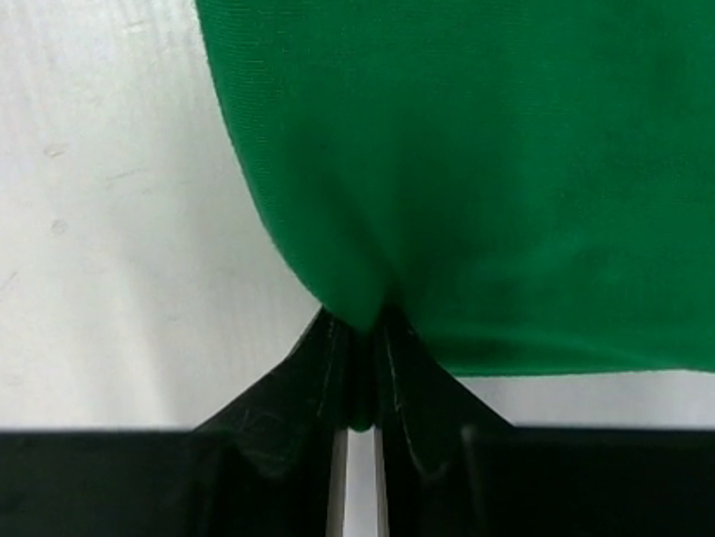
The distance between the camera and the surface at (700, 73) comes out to 127 millimetres.
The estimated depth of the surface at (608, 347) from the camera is 151 millimetres.
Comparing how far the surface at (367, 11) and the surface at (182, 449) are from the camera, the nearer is the surface at (182, 449).
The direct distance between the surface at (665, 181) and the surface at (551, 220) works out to 24 millimetres.
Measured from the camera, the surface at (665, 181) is 135 millimetres away.
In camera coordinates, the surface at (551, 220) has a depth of 138 millimetres.
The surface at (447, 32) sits 126 millimetres from the camera.
